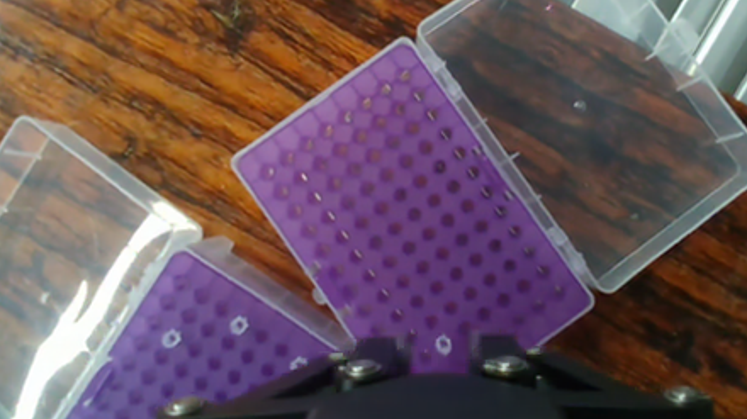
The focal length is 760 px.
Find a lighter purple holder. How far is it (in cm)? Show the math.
Position in the image: (423, 250)
Opposite edges: (322, 296), (498, 171)
Apparent size = sqrt((498 - 322)**2 + (296 - 171)**2) = 216 px
Actual size ~ 8.0 cm
Distance = focal length * actual size / apparent size = 760 * 8.0 / 216 = 28.1 cm
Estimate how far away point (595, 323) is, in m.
0.32
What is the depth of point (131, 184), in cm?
32.9
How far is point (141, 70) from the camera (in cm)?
33.1
